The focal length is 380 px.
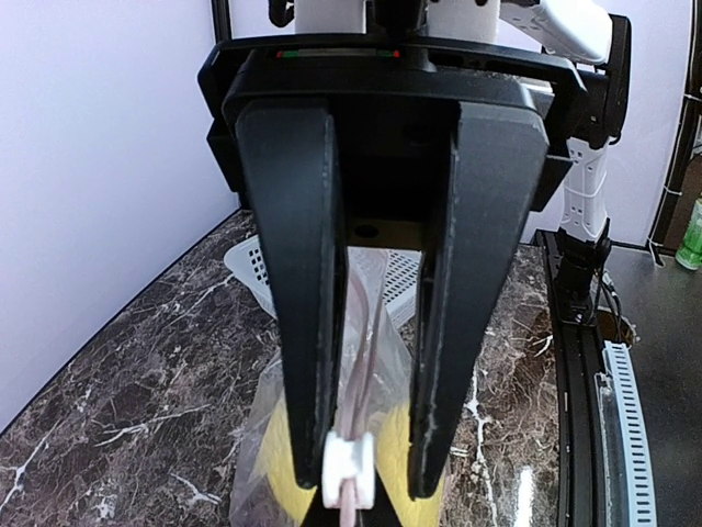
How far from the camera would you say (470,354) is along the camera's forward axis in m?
0.065

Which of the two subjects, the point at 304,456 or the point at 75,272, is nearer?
the point at 304,456

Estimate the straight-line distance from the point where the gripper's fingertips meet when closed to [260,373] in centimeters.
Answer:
41.2

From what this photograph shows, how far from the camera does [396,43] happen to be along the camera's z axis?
79 millimetres

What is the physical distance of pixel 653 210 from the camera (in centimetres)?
63.3

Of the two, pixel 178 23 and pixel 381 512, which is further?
pixel 178 23

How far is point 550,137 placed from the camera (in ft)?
0.298

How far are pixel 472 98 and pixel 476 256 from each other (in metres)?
0.033

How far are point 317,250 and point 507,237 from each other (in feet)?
0.116

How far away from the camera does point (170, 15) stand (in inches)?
23.69

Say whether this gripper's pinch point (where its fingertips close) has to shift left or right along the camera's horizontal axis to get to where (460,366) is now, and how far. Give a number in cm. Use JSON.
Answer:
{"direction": "right", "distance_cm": 1.9}

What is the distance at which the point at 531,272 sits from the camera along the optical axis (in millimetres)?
627

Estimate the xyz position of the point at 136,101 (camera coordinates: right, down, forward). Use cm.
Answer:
(-38.5, -30.7, 58.8)

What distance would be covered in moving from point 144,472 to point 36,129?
507 millimetres

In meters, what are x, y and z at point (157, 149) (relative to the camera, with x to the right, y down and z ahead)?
(-0.367, -0.230, 0.665)

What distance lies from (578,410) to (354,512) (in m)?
0.454

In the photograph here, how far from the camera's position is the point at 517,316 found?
0.538 metres

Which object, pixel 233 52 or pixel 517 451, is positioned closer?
pixel 233 52

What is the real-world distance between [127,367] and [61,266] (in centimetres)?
20.4

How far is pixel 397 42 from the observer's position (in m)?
0.080

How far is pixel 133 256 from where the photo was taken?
64.6cm

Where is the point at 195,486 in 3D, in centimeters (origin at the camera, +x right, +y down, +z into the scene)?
(-15.9, 24.1, 34.0)

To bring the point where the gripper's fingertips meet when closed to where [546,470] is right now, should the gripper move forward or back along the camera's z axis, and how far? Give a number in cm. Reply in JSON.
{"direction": "forward", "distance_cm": 23.5}

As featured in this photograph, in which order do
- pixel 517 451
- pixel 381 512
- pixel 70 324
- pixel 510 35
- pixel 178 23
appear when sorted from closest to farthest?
pixel 381 512 → pixel 517 451 → pixel 70 324 → pixel 510 35 → pixel 178 23

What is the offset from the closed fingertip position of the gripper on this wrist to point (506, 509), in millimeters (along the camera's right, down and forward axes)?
(163, 192, 207)

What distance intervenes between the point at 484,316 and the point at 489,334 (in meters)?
0.495

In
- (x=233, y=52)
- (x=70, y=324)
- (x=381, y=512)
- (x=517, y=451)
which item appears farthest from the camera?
(x=70, y=324)
